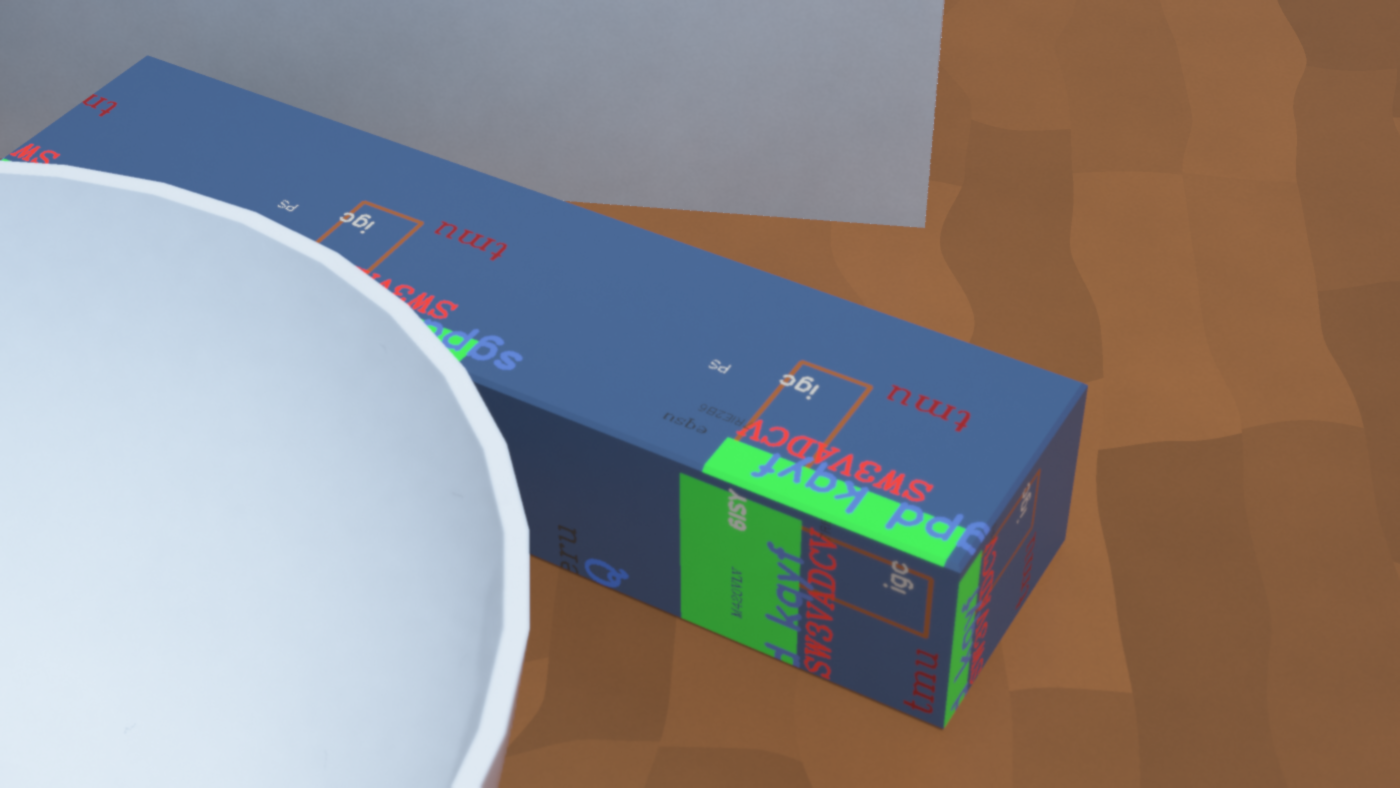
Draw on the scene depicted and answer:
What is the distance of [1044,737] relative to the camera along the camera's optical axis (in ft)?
1.158

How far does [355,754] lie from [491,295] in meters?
0.091

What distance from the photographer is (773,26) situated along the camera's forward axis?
0.427 m

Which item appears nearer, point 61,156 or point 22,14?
point 61,156

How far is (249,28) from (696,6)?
0.090m

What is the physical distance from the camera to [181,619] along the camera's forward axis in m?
0.348

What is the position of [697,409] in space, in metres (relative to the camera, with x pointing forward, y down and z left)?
(0.356, 0.002, 0.000)

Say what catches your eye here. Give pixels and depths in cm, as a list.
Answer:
- box [667, 394]: 35.9 cm

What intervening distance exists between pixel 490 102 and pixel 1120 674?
0.173 meters

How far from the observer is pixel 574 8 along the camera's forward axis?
0.430m

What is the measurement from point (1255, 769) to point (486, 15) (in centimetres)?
20.3

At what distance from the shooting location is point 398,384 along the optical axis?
31.4cm

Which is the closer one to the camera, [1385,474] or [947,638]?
[947,638]

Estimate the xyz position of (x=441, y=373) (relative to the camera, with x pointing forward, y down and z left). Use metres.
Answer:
(0.301, -0.003, 0.035)

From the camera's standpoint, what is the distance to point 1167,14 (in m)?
0.515

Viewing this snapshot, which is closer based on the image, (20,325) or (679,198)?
(20,325)

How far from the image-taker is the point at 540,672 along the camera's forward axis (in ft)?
1.192

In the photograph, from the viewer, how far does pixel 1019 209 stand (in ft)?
1.503
